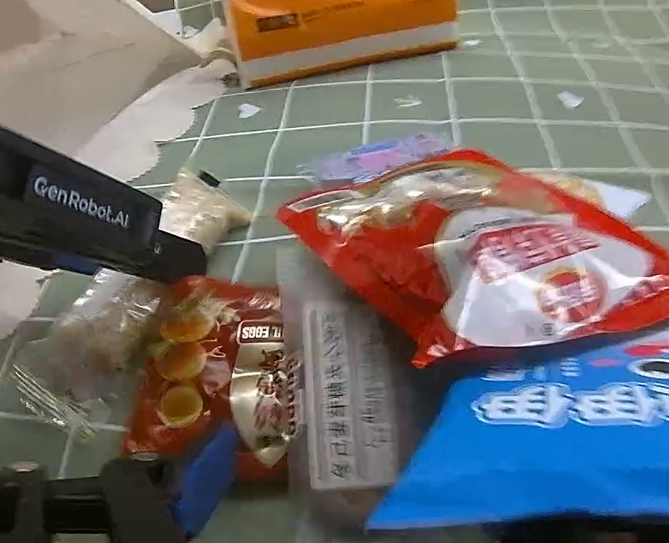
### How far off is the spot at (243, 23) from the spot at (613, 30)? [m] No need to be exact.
Roughly 0.30 metres in a straight line.

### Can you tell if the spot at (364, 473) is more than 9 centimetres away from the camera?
Yes

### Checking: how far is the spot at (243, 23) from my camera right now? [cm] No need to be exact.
Somewhere near 32 centimetres.

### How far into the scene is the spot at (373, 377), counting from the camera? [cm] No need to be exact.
About 16 centimetres from the camera.

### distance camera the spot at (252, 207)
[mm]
Roughly 266 millimetres.

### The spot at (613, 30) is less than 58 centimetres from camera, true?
Yes

